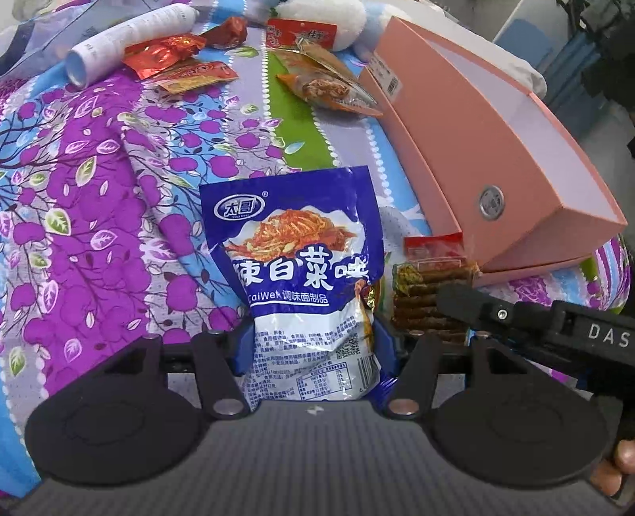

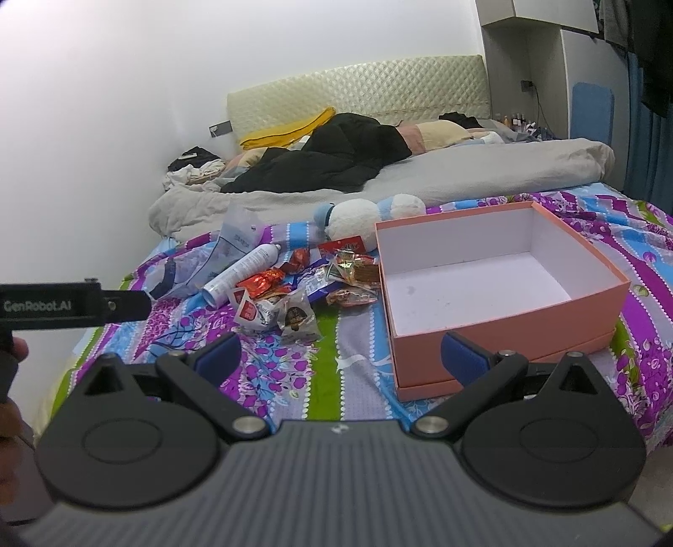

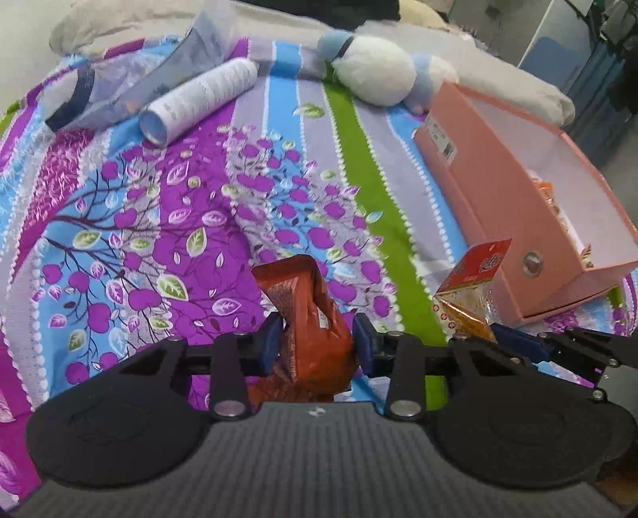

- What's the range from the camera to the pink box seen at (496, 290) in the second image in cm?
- 51.8 cm
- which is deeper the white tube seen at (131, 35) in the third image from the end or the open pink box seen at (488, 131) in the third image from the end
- The white tube
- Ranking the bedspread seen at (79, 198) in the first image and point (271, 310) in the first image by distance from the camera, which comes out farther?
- The bedspread seen at (79, 198) in the first image
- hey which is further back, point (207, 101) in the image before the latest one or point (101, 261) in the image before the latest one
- Point (207, 101) in the image before the latest one
